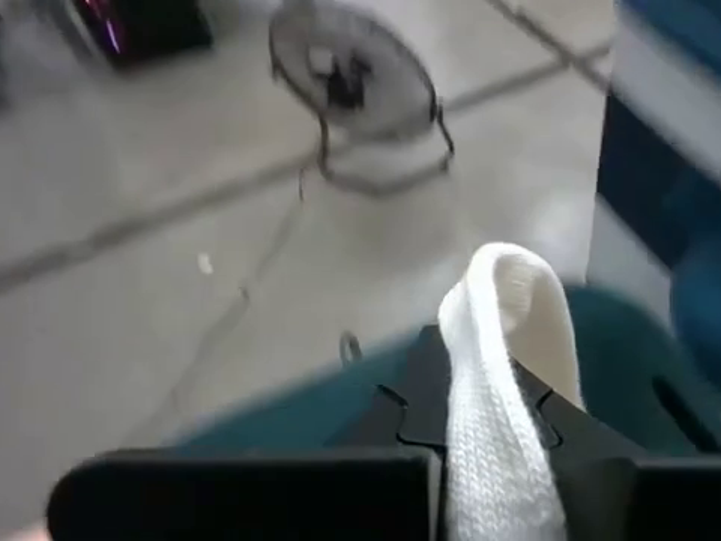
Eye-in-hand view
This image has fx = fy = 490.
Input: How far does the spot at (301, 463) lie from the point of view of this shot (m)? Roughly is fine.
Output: 0.04 metres.
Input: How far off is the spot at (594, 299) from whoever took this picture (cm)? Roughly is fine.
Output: 25 centimetres.
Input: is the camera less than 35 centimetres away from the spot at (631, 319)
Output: Yep.
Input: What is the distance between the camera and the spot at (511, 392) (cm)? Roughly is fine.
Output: 7 centimetres.
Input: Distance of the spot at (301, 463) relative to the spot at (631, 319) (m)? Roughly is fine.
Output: 0.26 metres.
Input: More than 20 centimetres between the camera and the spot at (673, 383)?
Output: Yep.
